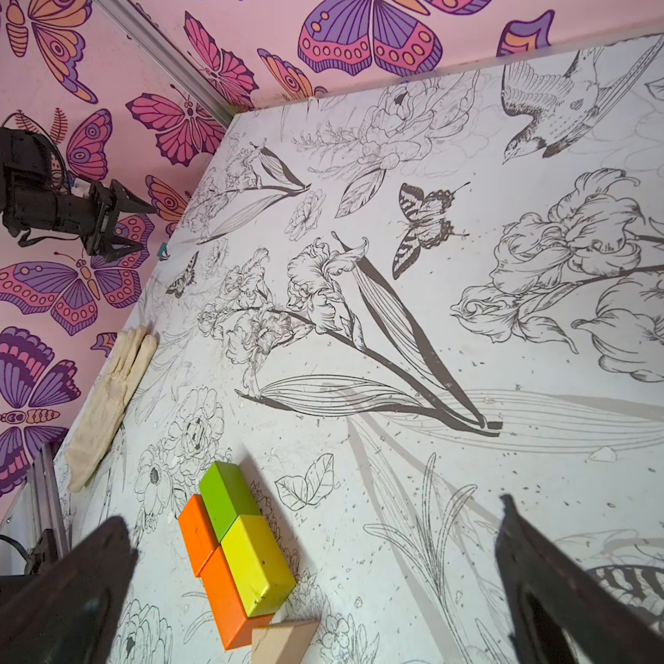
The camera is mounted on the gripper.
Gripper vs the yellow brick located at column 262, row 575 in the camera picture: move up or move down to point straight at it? Down.
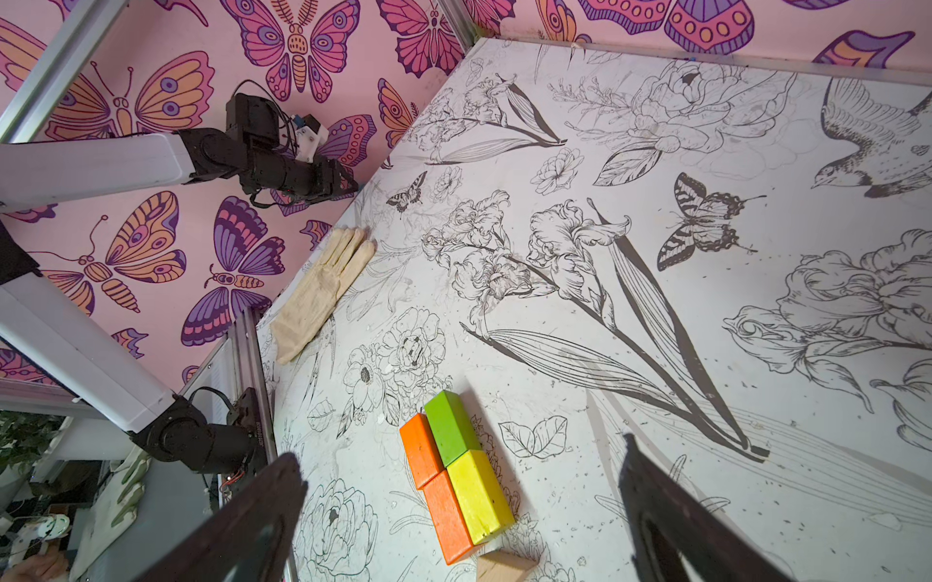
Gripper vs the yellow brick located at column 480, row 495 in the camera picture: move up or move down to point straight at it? Down.
